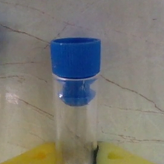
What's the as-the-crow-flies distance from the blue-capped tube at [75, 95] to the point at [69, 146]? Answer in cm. 1.9 cm.
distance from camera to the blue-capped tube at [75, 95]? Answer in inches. 3.0 in.
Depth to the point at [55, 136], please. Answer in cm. 9.3 cm.
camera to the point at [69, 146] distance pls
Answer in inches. 3.3 in.
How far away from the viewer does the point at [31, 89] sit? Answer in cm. 8.6 cm.
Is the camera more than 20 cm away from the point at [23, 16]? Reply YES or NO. NO.
